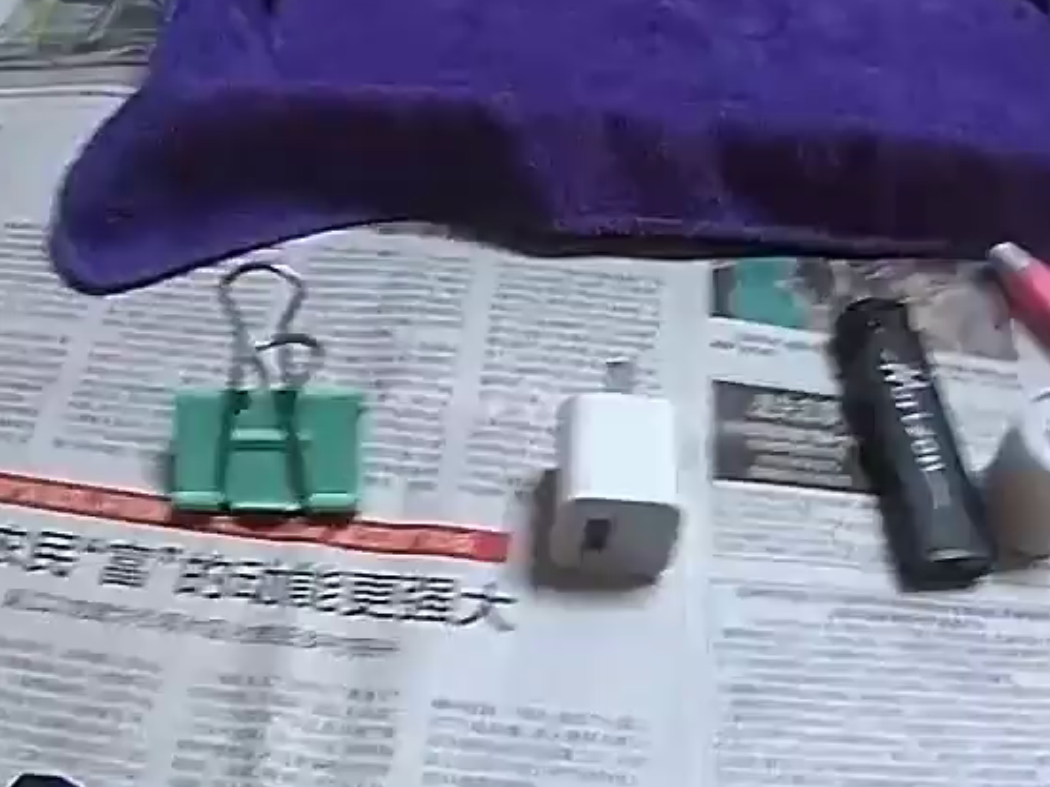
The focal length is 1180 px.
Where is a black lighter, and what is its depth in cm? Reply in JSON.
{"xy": [890, 397], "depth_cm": 27.7}
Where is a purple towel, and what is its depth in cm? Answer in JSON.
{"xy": [500, 27], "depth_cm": 37.1}
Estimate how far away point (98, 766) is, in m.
0.208
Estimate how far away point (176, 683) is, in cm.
22.2
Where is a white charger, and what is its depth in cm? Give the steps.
Location: (616, 500)
Edges: (605, 584), (630, 383)
Span in the image = sqrt((630 - 605)**2 + (584 - 383)**2) = 203 px
Actual span ~ 4.3 cm
Depth = focal length * actual span / span in the image = 1180 * 4.3 / 203 = 25.0 cm
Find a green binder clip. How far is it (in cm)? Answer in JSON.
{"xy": [265, 441], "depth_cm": 24.4}
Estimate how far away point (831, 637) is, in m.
0.246
